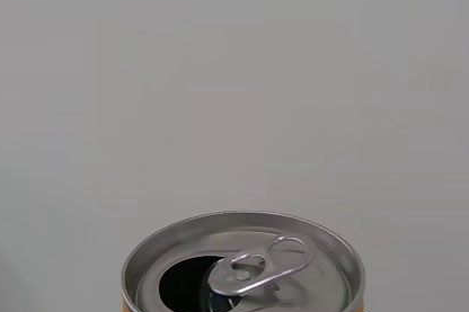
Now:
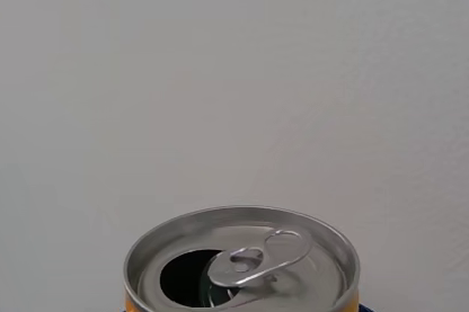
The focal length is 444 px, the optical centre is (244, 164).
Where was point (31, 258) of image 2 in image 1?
[96, 272]
